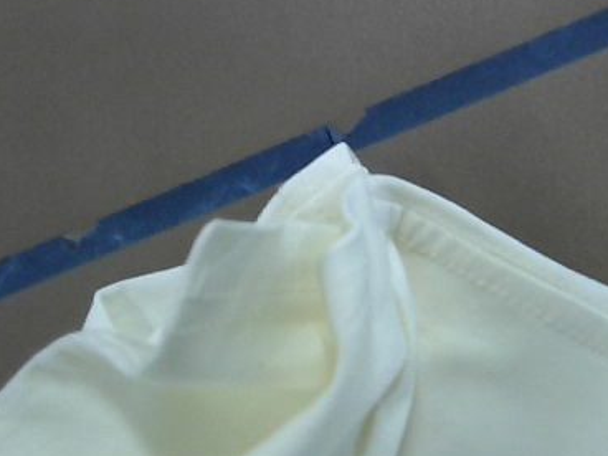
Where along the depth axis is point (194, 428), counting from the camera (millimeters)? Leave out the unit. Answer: 188
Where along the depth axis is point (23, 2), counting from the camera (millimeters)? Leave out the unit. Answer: 222
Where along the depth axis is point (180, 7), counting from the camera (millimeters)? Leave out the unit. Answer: 215
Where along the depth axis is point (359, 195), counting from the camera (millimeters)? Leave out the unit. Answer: 186
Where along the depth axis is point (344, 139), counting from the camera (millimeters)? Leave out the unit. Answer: 205
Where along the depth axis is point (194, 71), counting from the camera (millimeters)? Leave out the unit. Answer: 213
